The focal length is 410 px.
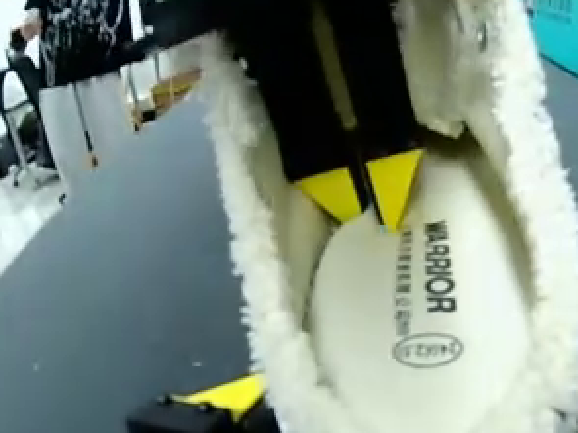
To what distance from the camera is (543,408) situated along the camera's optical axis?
0.180 ft

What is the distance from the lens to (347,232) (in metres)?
0.143

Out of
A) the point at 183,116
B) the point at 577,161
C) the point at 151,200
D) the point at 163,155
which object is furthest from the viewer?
the point at 183,116

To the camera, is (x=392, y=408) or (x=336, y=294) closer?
(x=392, y=408)

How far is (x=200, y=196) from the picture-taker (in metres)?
0.253

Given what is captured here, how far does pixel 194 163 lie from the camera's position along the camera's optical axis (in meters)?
0.305

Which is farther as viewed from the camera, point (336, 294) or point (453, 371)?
point (336, 294)

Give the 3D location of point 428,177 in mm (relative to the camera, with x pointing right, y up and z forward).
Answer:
(50, 14, 143)

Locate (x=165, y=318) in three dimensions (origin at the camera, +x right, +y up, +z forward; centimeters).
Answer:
(-5.4, -4.1, 16.4)

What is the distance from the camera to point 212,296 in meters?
0.169

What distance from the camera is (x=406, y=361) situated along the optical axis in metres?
0.086

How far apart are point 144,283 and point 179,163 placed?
14.5 cm

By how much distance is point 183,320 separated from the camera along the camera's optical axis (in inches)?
6.31

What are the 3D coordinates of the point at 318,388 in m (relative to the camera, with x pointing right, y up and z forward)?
(0.004, -0.032, 0.073)

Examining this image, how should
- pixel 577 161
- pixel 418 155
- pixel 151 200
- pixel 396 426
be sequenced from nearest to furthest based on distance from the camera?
1. pixel 396 426
2. pixel 418 155
3. pixel 577 161
4. pixel 151 200

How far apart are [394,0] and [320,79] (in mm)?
35

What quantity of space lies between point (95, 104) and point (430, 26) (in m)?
1.940

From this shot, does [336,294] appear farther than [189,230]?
No

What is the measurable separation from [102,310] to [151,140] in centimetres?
24.6

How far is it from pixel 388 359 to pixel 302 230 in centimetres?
6.0

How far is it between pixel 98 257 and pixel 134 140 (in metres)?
0.220

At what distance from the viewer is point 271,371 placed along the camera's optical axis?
77 millimetres

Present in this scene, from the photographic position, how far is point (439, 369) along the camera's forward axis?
0.081m
